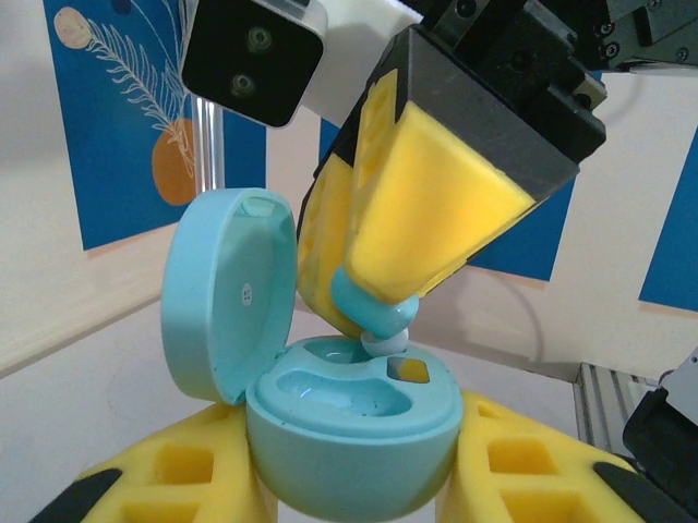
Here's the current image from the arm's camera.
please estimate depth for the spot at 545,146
approximately 10.9 cm
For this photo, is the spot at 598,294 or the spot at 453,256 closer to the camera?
the spot at 453,256
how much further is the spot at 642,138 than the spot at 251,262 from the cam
approximately 48.2 cm
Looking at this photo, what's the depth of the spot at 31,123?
approximately 55.0 cm
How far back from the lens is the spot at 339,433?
approximately 6.9 cm
